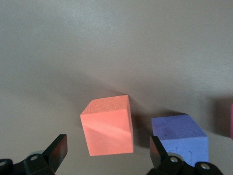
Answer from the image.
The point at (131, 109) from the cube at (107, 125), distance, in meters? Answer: roughly 0.069 metres
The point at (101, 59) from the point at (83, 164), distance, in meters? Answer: roughly 0.199 metres
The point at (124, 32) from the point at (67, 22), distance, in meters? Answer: roughly 0.086 metres
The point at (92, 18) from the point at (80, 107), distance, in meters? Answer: roughly 0.142 metres
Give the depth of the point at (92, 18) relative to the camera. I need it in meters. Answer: roughly 0.205 metres
